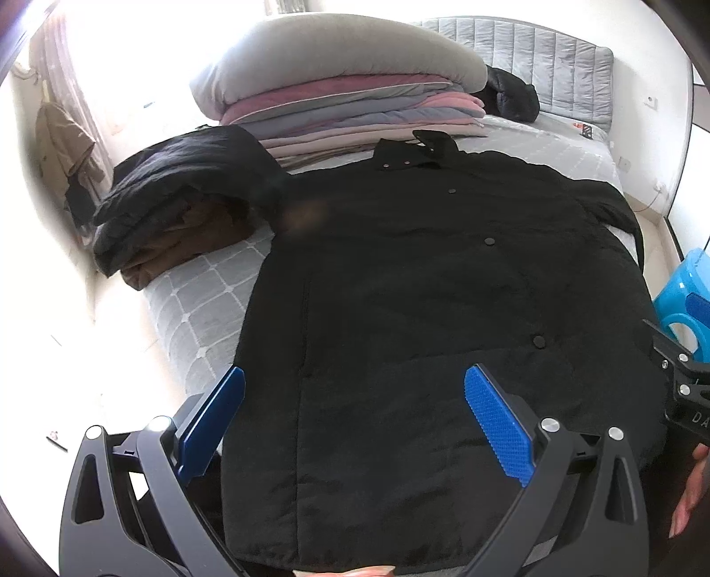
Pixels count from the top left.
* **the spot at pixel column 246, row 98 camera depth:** 647 mm
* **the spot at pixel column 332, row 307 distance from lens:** 320 mm
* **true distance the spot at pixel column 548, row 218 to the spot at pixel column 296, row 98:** 748 mm
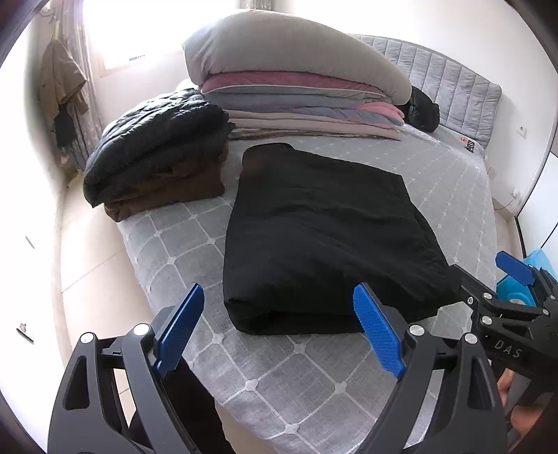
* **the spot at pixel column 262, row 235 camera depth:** 263 mm
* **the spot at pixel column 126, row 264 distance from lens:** 958 mm
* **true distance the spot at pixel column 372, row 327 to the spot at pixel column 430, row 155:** 1074 mm
